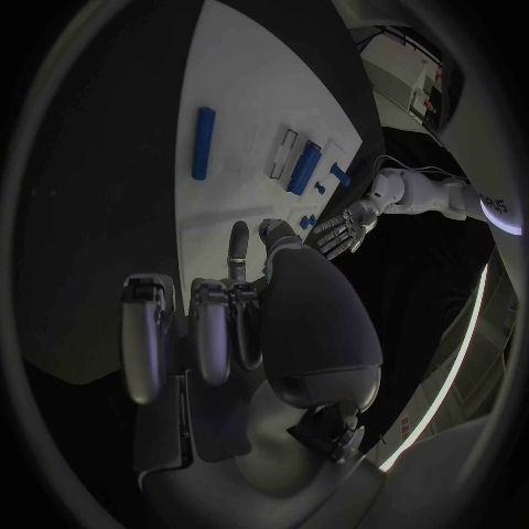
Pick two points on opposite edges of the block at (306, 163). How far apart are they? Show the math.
Actual span ≈ 6.4 cm
Edge pixels: (292, 192), (316, 145)
Span in the image = √((316 - 292)² + (192 - 145)²) = 53 px
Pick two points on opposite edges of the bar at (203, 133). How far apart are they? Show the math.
Actual span ≈ 5.2 cm
Edge pixels: (197, 180), (207, 107)
Span in the image = √((207 - 197)² + (180 - 107)²) = 74 px
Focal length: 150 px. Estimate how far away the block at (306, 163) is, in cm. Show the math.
Depth = focal length × actual span / span in the image = 150 × 6.4 / 53 = 18.1 cm
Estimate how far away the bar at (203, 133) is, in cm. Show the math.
Depth = focal length × actual span / span in the image = 150 × 5.2 / 74 = 10.5 cm
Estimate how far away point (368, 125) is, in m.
0.246
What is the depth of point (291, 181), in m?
0.202
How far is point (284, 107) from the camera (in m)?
0.133
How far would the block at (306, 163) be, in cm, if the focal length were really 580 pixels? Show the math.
Depth = focal length × actual span / span in the image = 580 × 6.4 / 53 = 70.0 cm
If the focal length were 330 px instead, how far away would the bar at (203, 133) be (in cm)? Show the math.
Depth = focal length × actual span / span in the image = 330 × 5.2 / 74 = 23.2 cm
